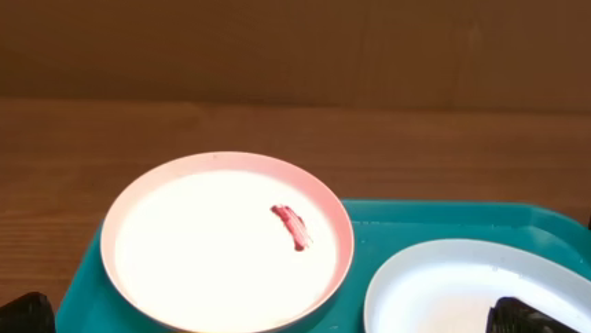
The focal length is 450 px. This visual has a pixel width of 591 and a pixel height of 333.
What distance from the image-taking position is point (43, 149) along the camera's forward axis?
0.468m

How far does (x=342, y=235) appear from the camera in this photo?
34.6 cm

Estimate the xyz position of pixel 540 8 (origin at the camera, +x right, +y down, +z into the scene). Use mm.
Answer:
(311, -200, 577)

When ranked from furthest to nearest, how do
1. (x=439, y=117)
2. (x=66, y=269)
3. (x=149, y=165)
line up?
(x=439, y=117) > (x=149, y=165) > (x=66, y=269)

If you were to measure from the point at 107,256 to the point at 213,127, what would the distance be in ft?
0.869

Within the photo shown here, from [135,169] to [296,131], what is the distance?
0.195 metres

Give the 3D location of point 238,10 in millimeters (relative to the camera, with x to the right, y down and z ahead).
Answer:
(-72, -195, 552)

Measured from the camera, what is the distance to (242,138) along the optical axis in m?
0.520

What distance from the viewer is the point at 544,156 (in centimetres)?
53.0

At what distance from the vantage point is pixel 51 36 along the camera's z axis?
562 mm

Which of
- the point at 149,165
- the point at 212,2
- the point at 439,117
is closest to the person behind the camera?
the point at 149,165

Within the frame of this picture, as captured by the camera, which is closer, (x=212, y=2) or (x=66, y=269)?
(x=66, y=269)

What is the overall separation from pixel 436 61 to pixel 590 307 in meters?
0.372

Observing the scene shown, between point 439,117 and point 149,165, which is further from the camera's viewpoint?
point 439,117

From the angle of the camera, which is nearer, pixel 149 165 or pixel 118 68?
pixel 149 165

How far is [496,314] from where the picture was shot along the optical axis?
3.77 inches

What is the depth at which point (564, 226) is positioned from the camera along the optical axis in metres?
0.402

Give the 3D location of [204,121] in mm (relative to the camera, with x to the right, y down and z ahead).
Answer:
(-114, -56, 549)

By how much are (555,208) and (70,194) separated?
460mm

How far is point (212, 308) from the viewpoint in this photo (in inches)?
11.75

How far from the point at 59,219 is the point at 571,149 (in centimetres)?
56.8

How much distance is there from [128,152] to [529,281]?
0.392 m

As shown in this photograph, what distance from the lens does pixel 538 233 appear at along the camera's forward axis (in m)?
0.404
